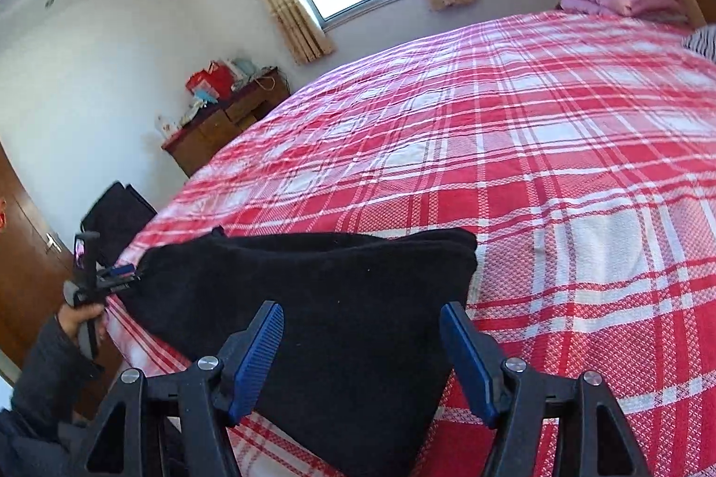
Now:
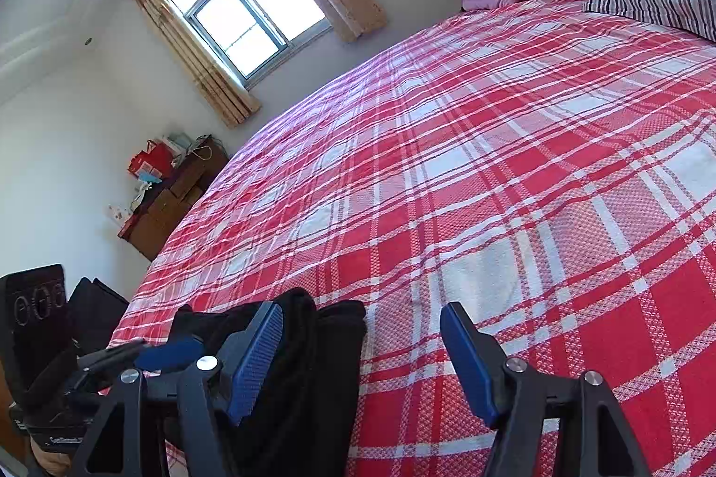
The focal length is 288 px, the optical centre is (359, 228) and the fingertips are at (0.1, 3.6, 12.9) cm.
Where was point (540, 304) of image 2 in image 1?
[663, 278]
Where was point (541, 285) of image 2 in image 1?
[663, 261]
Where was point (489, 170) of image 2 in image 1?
[603, 151]
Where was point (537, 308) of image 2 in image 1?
[660, 281]
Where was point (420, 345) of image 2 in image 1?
[545, 296]
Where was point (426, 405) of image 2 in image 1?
[552, 362]
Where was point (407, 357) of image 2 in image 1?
[525, 307]
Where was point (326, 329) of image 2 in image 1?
[433, 255]
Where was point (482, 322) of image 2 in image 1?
[609, 285]
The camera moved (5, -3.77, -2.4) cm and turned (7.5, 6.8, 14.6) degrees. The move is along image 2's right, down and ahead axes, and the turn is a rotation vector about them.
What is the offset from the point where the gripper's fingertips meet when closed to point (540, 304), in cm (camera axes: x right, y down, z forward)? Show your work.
Same point in image 1: (663, 278)
Lens distortion: too large to triangulate
Depth by eye ≈ 11.3 cm
Right of the camera ≈ 8.5 cm
Down from the camera ≈ 3.6 cm
From the fingertips = (right, down, depth) - fingertips = (8.5, 3.6, 11.3) - (0.1, 3.6, 12.9) = (8.4, 0.0, -1.6) cm
Would closing now pinch that exact spot? no
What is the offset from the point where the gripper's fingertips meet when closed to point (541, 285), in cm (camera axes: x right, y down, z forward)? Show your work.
Same point in image 1: (663, 261)
Lens distortion: too large to triangulate
Depth by eye ≈ 12.0 cm
Right of the camera ≈ 9.0 cm
Down from the camera ≈ 2.8 cm
From the fingertips = (right, down, depth) - fingertips = (9.0, 2.8, 12.0) - (0.1, 3.6, 12.9) = (8.9, -0.8, -0.9) cm
Would closing now pinch that exact spot? no
